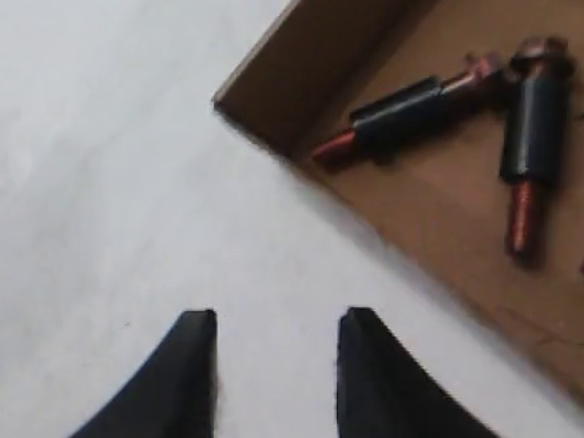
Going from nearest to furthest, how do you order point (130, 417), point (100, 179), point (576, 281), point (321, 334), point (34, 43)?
1. point (130, 417)
2. point (576, 281)
3. point (321, 334)
4. point (100, 179)
5. point (34, 43)

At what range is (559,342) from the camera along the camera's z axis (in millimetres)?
206

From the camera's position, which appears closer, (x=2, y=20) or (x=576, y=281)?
(x=576, y=281)

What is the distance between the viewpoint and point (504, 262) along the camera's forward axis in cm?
21.7

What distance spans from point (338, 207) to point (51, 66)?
183mm

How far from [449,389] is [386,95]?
10.8 centimetres

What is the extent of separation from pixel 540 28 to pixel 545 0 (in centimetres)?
1.1

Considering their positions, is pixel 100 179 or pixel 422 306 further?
pixel 100 179

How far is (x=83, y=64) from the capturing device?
0.323m

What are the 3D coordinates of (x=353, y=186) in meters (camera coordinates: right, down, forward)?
(0.023, -0.012, 0.246)

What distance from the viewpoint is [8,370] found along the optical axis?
29.0 cm

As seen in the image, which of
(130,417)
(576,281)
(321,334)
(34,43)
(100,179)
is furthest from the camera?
(34,43)

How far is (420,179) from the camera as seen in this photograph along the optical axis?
0.772ft

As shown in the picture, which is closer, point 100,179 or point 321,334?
point 321,334

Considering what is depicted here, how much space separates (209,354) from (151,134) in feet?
0.668

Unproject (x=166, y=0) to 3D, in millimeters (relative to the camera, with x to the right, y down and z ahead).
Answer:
(-61, -106, 312)

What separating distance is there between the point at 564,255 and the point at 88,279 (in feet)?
0.625

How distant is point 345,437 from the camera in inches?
4.32

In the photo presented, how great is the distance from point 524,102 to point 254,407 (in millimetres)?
141

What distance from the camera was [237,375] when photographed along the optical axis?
24.5 centimetres

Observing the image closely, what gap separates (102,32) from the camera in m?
0.324

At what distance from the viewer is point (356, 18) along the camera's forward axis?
0.787ft

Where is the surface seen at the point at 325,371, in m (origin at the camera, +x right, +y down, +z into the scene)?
(0.012, 0.053, 0.232)
